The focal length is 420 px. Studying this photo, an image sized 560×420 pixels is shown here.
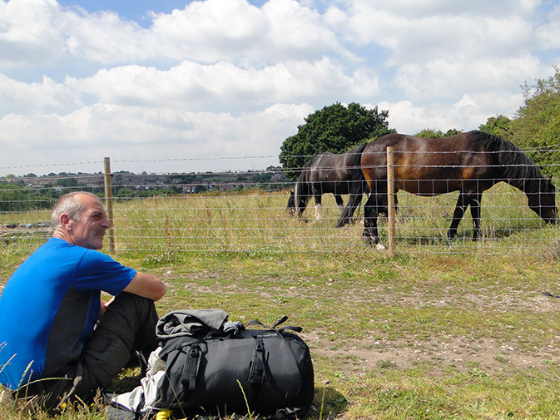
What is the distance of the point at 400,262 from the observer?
6.62 metres

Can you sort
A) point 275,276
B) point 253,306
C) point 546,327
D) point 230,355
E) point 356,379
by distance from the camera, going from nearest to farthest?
point 230,355
point 356,379
point 546,327
point 253,306
point 275,276

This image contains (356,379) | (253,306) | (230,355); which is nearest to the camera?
(230,355)

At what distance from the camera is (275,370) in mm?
2470

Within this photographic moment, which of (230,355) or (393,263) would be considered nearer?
(230,355)

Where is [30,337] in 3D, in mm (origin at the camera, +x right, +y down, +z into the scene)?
(-1378, 704, 2377)

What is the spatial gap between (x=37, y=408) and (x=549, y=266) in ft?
21.2

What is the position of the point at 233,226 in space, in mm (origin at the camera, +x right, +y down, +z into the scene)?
(-902, 325, 8275)

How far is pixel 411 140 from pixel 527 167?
84.0 inches

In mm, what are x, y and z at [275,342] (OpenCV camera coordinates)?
(-25, 816, 2606)

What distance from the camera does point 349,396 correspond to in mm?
2818

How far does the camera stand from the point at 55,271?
2.46 metres

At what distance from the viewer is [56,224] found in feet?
8.95

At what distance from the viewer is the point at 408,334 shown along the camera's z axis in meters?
4.13

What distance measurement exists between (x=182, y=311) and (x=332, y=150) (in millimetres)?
35174

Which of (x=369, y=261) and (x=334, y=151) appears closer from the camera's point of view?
(x=369, y=261)

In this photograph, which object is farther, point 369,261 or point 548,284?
point 369,261

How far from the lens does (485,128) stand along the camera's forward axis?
43.2m

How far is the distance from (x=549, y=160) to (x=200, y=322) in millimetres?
12277

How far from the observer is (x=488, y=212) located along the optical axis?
8353mm

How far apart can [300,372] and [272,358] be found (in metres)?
0.19

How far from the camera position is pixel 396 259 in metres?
6.75

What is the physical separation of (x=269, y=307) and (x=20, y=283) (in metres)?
2.96
